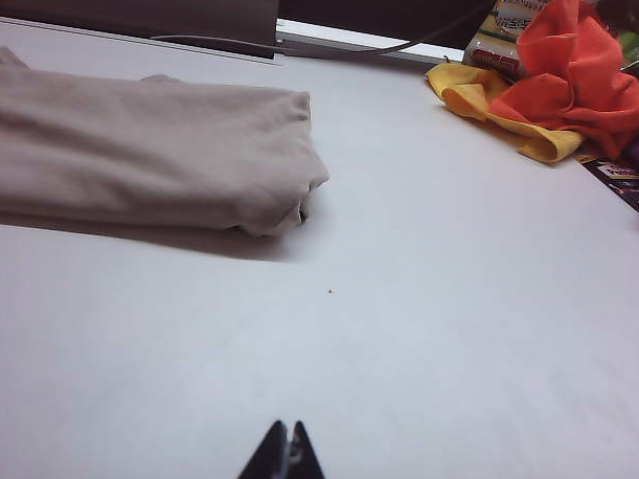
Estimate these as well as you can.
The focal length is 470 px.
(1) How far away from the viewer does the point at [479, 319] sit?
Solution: 30 cm
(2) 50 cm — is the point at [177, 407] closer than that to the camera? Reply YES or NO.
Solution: YES
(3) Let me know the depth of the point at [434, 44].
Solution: 74 cm
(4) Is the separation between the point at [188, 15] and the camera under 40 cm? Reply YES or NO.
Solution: NO
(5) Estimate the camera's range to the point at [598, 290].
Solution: 35 cm
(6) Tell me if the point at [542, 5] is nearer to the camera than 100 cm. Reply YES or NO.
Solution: YES
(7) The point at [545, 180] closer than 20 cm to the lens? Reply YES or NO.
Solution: NO
